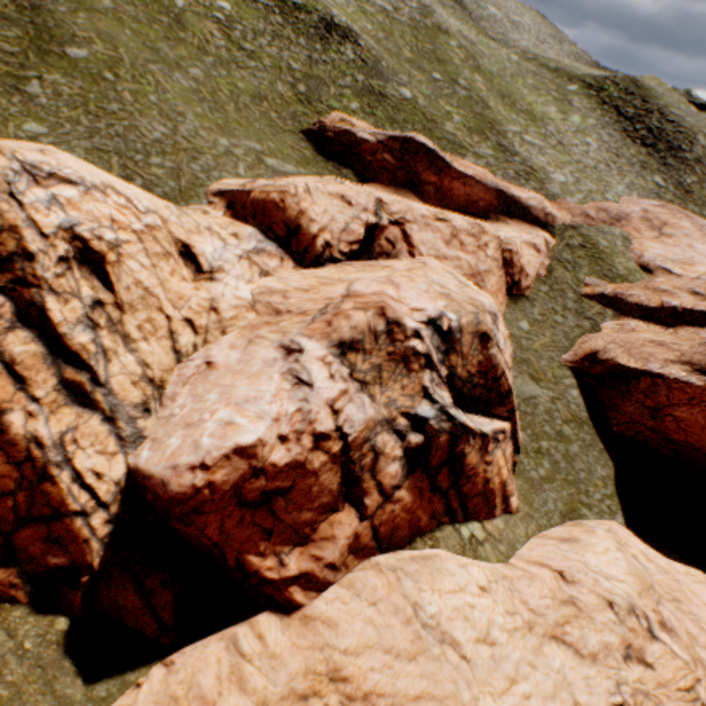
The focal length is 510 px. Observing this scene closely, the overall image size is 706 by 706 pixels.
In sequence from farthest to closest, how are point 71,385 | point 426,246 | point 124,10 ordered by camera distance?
point 124,10, point 426,246, point 71,385

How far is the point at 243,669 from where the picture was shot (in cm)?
1312

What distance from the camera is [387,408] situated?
17.0 m

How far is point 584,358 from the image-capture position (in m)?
28.5

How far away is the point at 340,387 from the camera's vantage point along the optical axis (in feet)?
54.7

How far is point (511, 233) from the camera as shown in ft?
106

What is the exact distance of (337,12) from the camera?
144 feet

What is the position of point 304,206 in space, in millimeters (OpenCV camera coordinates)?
(-2335, -6906, 24896)

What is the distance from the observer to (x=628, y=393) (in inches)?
1057

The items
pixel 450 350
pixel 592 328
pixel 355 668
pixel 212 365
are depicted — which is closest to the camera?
pixel 355 668

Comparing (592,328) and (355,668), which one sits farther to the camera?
(592,328)

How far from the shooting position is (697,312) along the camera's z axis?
31.9m

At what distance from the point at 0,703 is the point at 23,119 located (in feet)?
79.2

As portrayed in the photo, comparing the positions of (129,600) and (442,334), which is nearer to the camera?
(129,600)

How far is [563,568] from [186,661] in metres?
12.8

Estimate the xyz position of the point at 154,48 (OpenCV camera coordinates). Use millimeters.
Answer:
(-12064, -18379, 32430)

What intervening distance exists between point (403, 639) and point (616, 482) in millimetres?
15334

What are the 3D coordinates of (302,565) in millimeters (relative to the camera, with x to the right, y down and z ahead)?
(-1525, 6427, 15084)

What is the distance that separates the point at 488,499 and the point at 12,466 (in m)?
15.8

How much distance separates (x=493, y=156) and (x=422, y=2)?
24.7m

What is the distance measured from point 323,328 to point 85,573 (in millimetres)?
10539

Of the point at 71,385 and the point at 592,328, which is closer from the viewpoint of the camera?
the point at 71,385

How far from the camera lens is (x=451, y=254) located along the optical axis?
28510 mm
